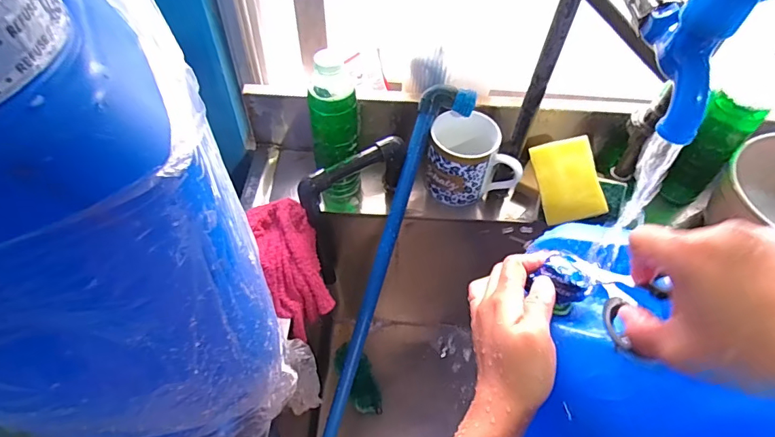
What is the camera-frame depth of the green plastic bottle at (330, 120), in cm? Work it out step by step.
Edges: (325, 48), (347, 212)
Actual span across the view ≈ 21.0 cm
Span in the image = √((347 - 325)² + (212 - 48)²) = 165 px
Focal length ≈ 460 px
Depth = focal length × actual span / span in the image = 460 × 21.0 / 165 = 58.5 cm
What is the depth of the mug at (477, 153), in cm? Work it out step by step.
Edges: (425, 168), (522, 168)
Actual span across the view ≈ 13.3 cm
Span in the image = 522 - 425 = 97 px
Depth = focal length × actual span / span in the image = 460 × 13.3 / 97 = 63.1 cm
